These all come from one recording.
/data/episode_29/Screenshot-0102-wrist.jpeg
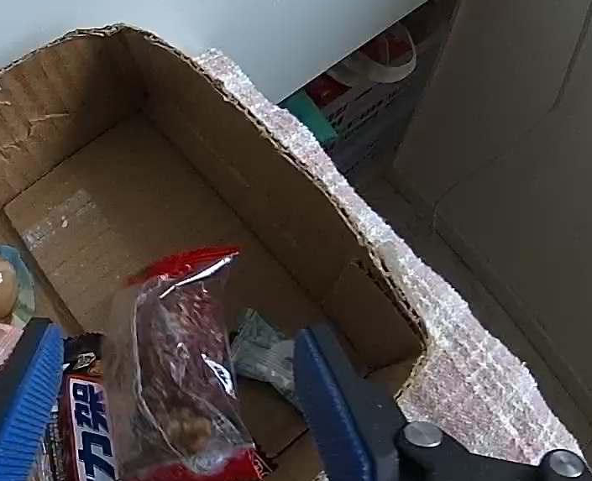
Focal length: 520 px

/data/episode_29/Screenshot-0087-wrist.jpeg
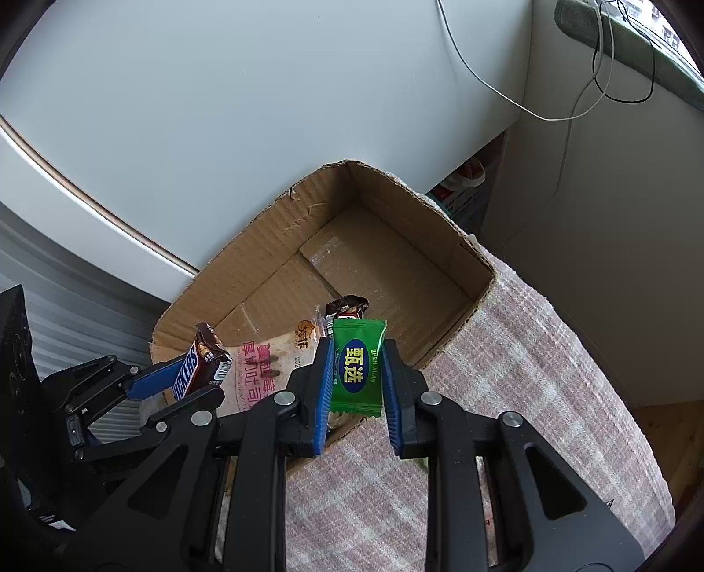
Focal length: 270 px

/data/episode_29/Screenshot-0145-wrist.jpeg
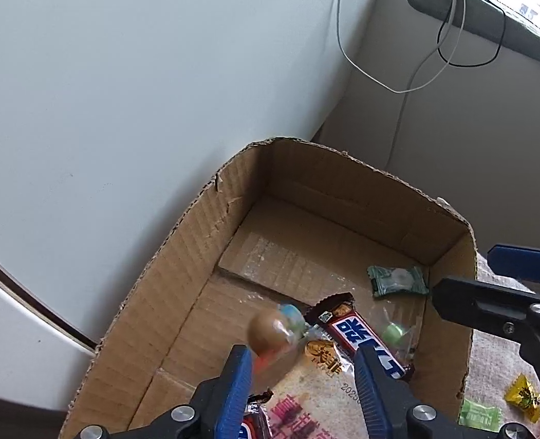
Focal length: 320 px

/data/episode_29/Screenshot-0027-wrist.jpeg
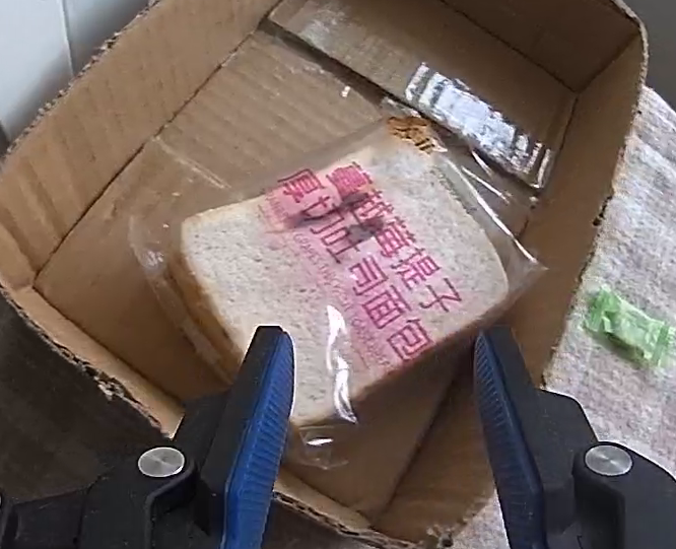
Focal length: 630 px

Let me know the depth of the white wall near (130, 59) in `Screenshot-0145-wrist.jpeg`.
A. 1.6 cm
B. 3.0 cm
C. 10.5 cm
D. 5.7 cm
C
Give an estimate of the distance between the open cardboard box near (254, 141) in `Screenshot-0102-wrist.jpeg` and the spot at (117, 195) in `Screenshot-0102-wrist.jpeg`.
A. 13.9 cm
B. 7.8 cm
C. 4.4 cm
B
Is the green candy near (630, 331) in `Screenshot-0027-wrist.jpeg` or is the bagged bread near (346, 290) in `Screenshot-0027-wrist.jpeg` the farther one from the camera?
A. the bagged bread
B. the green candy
B
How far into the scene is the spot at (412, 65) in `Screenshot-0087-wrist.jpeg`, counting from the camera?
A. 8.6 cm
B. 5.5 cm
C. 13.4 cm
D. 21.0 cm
D
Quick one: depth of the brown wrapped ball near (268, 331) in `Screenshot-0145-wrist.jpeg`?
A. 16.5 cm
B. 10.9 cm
A
